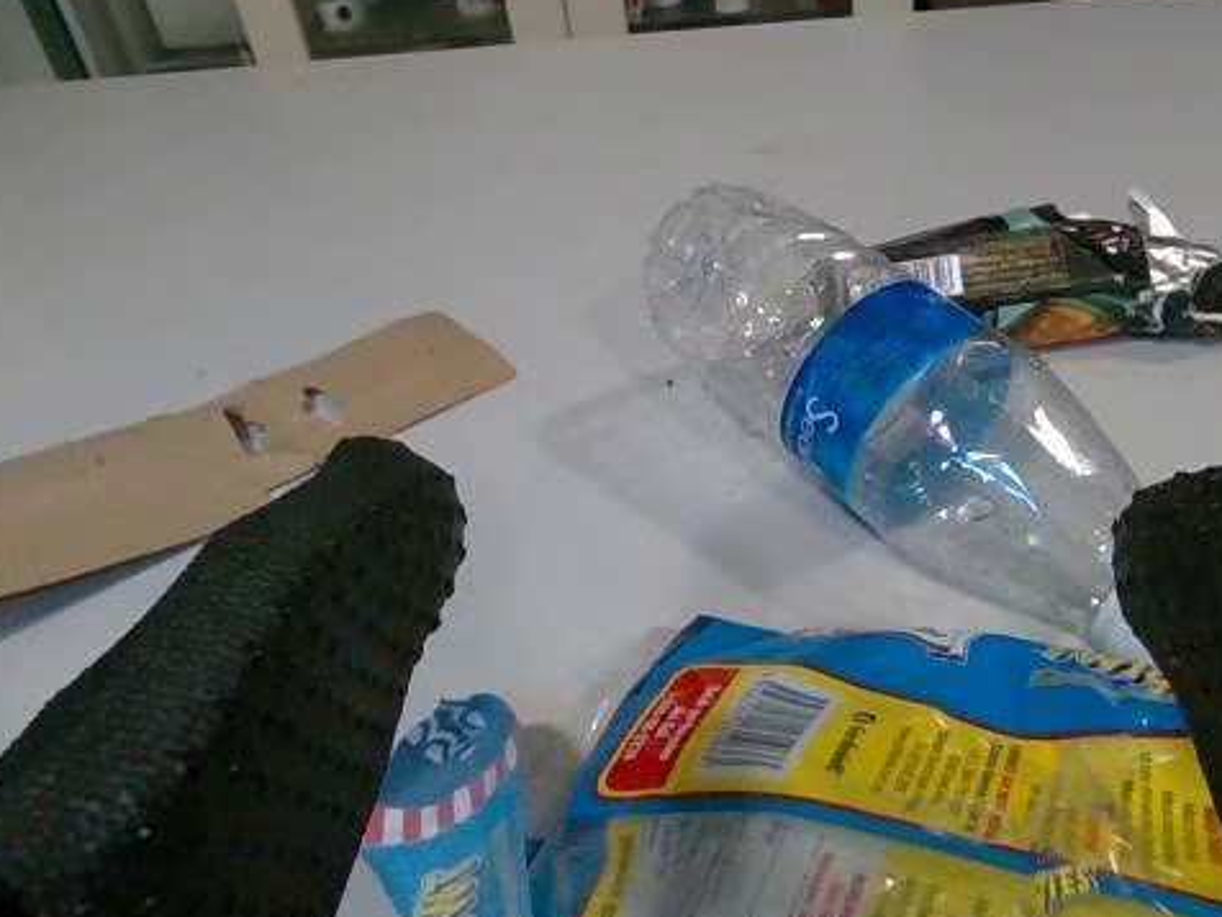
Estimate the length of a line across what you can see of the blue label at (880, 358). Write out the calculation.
Actual size ≈ 4.6 cm
Edge pixels: (796, 458), (935, 293)
Apparent size = sqrt((935 - 796)^2 + (458 - 293)^2) = 216 px
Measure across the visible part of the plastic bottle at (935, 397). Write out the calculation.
Actual size ≈ 4.7 cm
Edge pixels: (852, 509), (986, 330)
Apparent size = sqrt((986 - 852)^2 + (509 - 330)^2) = 224 px
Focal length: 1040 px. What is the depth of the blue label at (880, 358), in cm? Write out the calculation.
Distance = focal length * actual size / apparent size = 1040 * 4.6 / 216 = 22.1 cm
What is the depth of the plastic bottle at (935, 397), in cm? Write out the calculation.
Distance = focal length * actual size / apparent size = 1040 * 4.7 / 224 = 21.8 cm
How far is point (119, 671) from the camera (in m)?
0.062
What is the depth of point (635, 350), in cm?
31.0
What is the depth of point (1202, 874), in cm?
12.7
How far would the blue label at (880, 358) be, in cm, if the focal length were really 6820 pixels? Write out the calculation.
Distance = focal length * actual size / apparent size = 6820 * 4.6 / 216 = 145.2 cm
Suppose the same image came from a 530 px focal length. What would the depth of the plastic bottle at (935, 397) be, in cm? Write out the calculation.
Distance = focal length * actual size / apparent size = 530 * 4.7 / 224 = 11.1 cm
